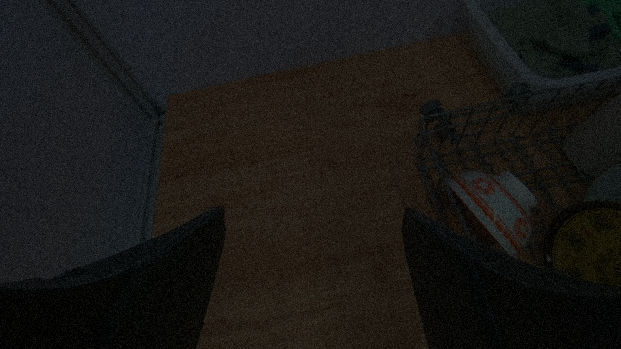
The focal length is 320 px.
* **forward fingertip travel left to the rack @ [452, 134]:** 27 centimeters.
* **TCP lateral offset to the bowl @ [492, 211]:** Right: 18 centimeters.
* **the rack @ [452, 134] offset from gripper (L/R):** Right: 20 centimeters.
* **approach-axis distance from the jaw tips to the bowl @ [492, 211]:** 10 centimeters.
